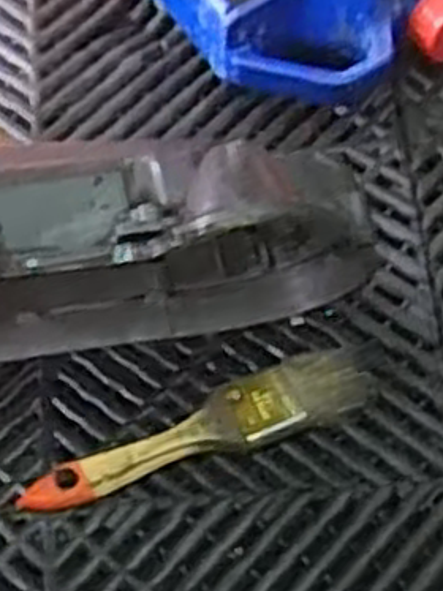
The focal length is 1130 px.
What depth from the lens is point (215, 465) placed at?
0.55 meters

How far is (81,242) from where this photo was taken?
1.468 feet

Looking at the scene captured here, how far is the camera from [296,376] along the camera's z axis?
1.837 feet

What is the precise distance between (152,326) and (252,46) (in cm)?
16.5

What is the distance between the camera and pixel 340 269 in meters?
0.57

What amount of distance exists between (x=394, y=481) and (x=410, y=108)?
22.3cm

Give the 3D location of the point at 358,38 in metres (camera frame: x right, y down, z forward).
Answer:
(0.072, -0.135, 0.641)

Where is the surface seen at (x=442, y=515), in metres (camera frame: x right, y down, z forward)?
(0.105, 0.105, 0.541)

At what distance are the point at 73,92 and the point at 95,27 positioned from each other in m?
0.05

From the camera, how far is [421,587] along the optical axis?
52.2 cm

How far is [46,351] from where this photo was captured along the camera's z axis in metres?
0.58

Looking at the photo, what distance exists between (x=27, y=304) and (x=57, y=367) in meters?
0.04

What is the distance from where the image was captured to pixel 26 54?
690 mm

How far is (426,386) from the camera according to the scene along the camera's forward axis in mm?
577

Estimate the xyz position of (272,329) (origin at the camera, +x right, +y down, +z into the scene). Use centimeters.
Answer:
(2.6, 1.8, 58.3)

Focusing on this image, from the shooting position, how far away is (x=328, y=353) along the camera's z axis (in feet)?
1.86
